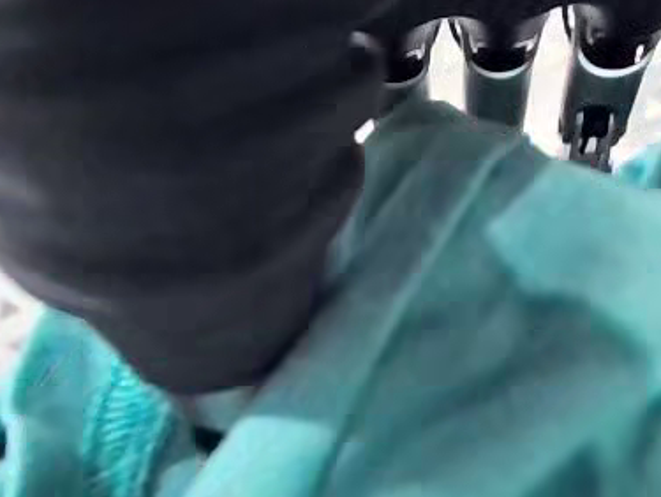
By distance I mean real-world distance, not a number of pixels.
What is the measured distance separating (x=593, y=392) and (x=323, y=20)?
55 millimetres

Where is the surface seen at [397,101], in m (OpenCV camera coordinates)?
(0.014, -0.029, 0.112)

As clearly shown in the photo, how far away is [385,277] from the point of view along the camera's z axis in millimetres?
79

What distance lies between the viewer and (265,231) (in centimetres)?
6.8

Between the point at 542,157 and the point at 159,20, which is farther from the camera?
the point at 542,157

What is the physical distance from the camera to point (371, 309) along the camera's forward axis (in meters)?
0.078

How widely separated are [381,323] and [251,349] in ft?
0.061

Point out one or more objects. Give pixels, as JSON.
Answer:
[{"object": "teal cloth", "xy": [563, 406]}]

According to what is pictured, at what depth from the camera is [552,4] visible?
0.082m

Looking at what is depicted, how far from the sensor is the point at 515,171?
85 mm

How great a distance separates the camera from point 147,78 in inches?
2.04

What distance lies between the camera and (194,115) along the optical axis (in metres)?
0.055

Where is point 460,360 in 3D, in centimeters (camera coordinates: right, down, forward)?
(1.8, 1.5, 7.4)

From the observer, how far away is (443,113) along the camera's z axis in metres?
0.099

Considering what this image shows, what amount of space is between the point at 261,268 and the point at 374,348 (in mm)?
19

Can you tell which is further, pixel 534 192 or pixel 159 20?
pixel 534 192

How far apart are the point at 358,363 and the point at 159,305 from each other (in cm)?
2.6
